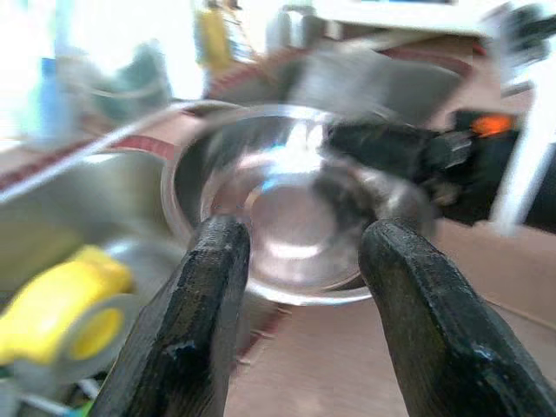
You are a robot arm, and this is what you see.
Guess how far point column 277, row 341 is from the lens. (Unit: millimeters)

201 millimeters

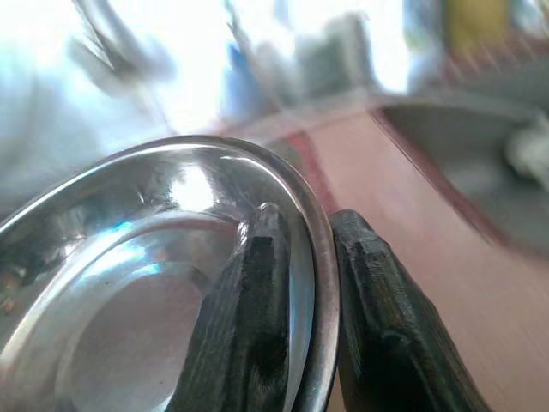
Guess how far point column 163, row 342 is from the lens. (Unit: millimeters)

134 millimeters

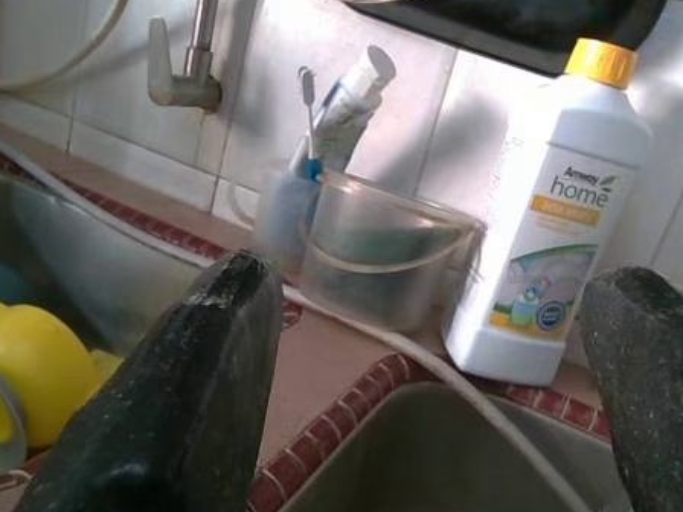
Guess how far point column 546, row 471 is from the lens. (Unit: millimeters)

392 millimeters

